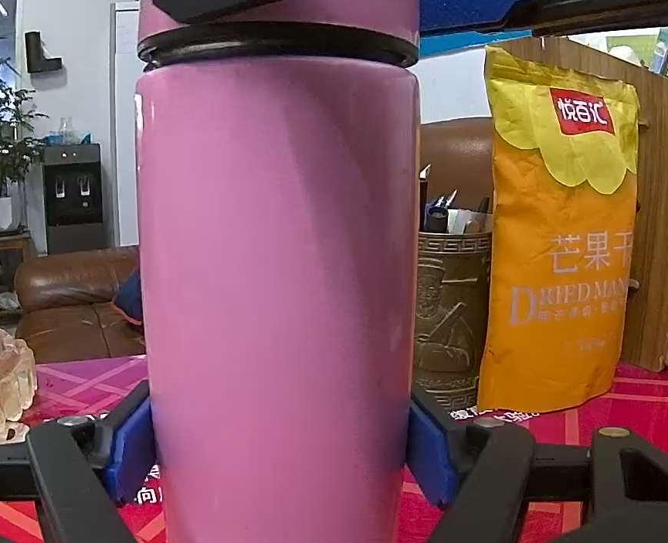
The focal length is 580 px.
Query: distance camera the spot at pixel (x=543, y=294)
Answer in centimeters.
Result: 38.4 cm or so.
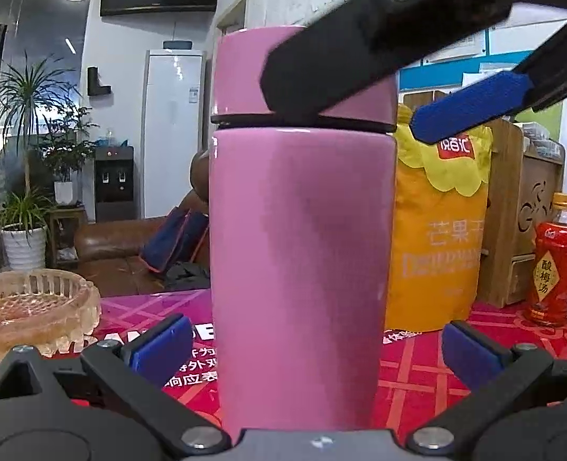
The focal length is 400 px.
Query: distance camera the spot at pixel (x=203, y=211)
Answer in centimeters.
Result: 211.3 cm or so.
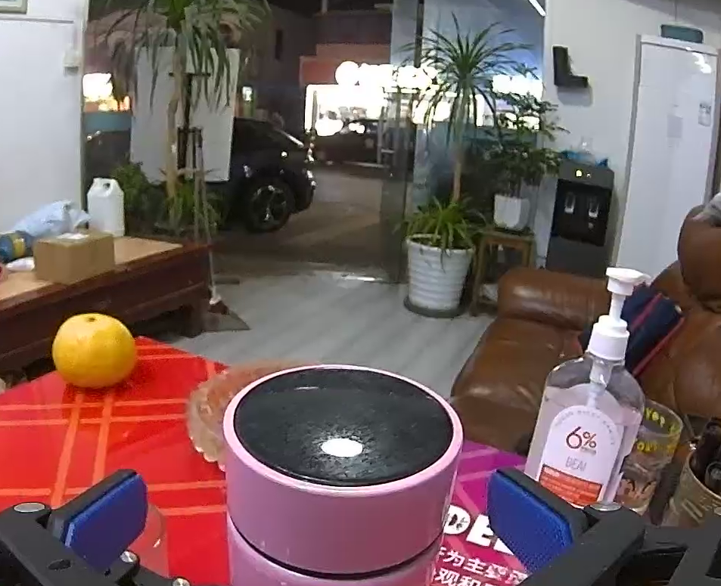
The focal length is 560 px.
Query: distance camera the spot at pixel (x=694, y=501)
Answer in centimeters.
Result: 28.8 cm or so.
